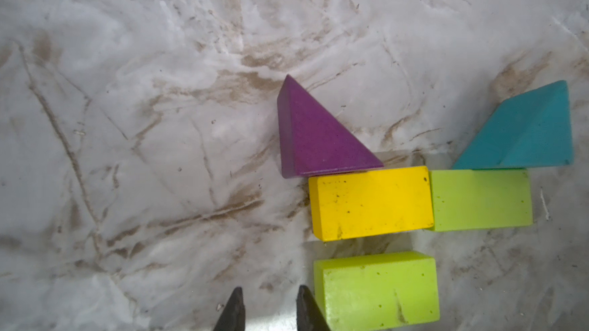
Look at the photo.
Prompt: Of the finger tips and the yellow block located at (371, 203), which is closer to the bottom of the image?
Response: The finger tips.

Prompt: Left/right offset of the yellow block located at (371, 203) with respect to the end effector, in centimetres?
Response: Right by 5 centimetres.

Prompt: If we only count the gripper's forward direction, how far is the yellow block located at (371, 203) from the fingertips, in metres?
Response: 0.03 metres.

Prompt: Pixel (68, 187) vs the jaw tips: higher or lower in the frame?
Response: Higher.

